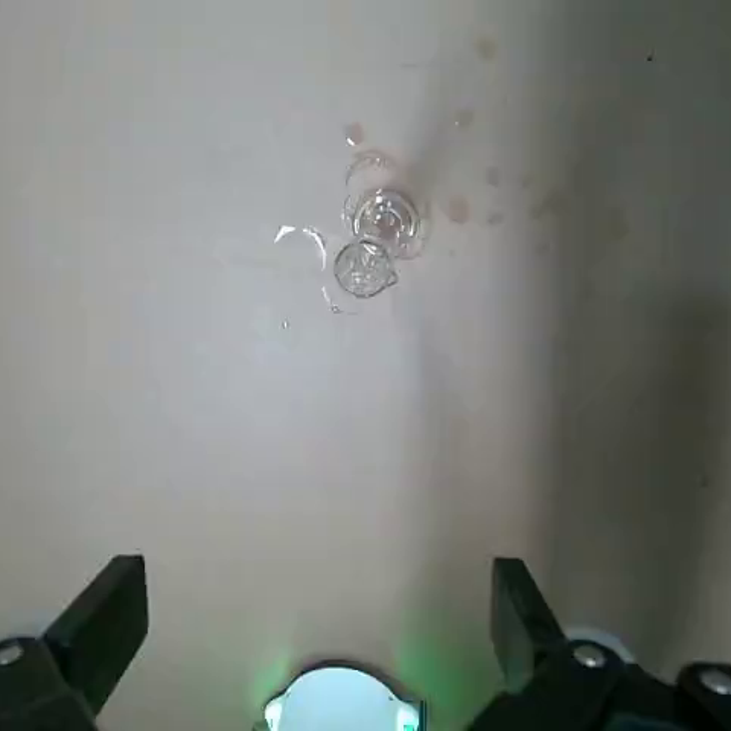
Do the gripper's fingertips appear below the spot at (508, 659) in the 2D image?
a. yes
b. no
b

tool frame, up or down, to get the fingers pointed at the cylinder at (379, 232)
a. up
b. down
a

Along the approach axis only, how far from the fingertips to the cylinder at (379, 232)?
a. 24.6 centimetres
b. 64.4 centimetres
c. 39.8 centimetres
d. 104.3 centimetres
c

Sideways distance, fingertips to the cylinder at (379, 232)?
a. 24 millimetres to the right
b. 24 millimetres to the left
a

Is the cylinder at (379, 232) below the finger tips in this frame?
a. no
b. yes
a

